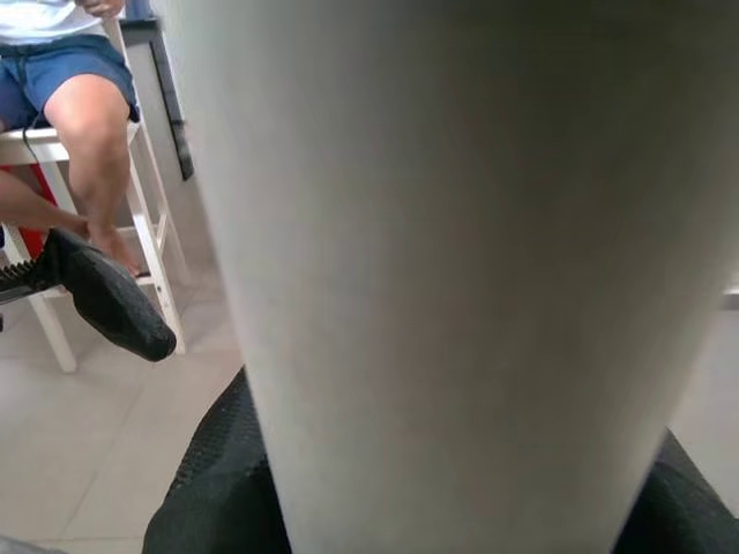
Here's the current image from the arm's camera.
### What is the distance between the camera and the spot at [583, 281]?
about 2.0 in

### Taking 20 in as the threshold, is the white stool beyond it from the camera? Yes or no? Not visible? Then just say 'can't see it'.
yes

